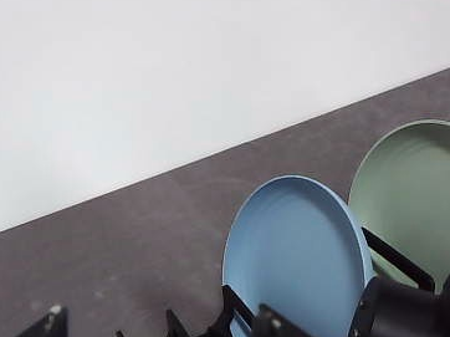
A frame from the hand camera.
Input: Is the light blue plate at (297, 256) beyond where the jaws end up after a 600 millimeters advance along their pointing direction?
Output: No
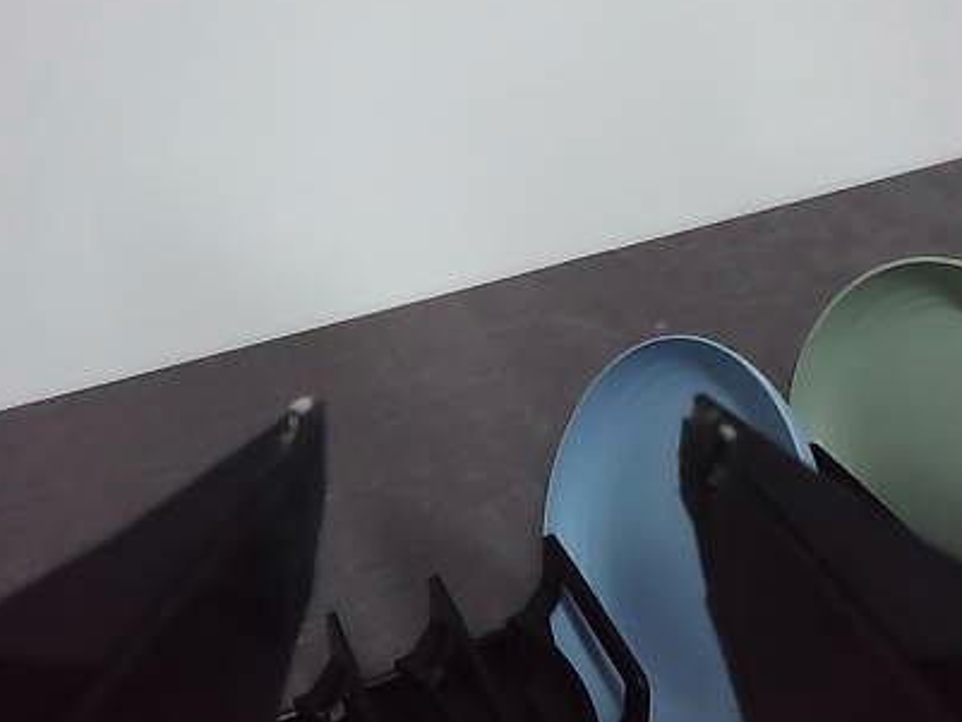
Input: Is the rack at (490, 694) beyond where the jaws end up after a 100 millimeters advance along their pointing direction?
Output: Yes
